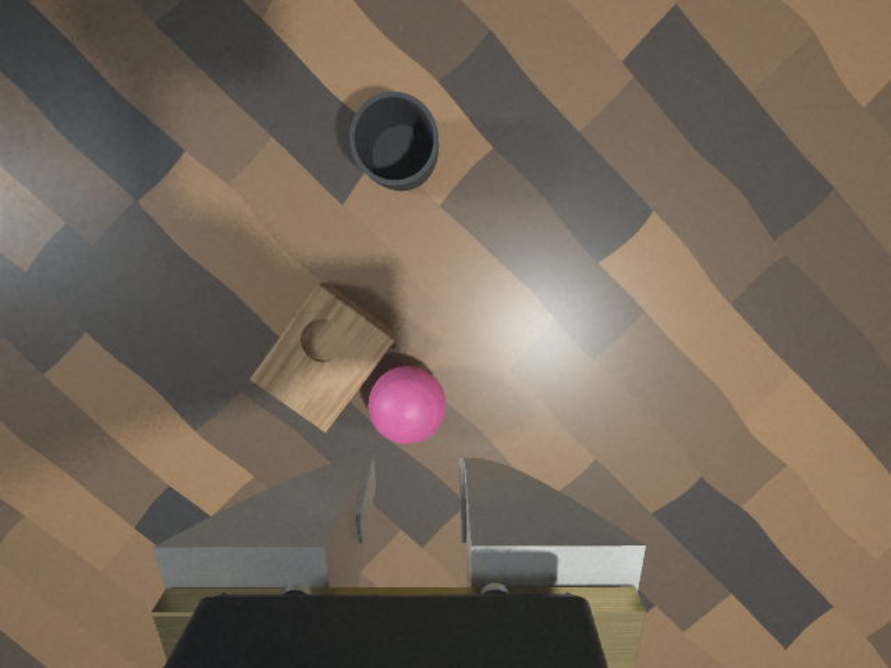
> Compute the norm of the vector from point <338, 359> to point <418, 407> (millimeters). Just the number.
55
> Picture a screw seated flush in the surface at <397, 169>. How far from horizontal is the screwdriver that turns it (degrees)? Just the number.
90
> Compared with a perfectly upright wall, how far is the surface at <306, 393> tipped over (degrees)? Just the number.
90
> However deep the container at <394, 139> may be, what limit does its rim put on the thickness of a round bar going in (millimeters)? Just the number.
37
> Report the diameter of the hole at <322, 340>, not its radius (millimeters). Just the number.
24
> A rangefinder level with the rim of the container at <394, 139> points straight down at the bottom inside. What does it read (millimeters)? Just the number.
42
